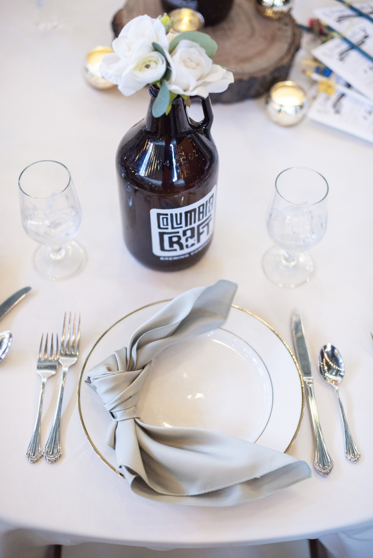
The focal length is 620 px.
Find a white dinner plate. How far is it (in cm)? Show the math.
Position in the image: (206, 382)
Opposite edges: (79, 384), (302, 382)
Apparent size = √((302 - 79)² + (384 - 382)²) = 223 px
Actual size ≈ 27.2 cm
Depth = focal length × actual size / apparent size = 620 × 27.2 / 223 = 75.6 cm
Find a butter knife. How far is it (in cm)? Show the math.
Position in the image: (308, 382)
Opposite edges: (295, 313), (326, 476)
Apparent size = √((326 - 295)² + (476 - 313)²) = 166 px
Actual size ≈ 20.3 cm
Depth = focal length × actual size / apparent size = 620 × 20.3 / 166 = 75.8 cm
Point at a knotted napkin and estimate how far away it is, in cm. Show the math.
Position in the image: (182, 446)
Opposite edges: (140, 326), (221, 505)
Apparent size = √((221 - 140)² + (505 - 326)²) = 196 px
Actual size ≈ 21.7 cm
Depth = focal length × actual size / apparent size = 620 × 21.7 / 196 = 68.6 cm
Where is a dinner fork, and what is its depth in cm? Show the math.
Position in the image: (66, 363)
Opposite edges: (50, 462), (74, 314)
Apparent size = √((74 - 50)² + (462 - 314)²) = 150 px
Actual size ≈ 19.0 cm
Depth = focal length × actual size / apparent size = 620 × 19.0 / 150 = 78.5 cm
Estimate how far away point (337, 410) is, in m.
0.755
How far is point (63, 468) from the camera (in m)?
0.708
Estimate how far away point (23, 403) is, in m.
0.757
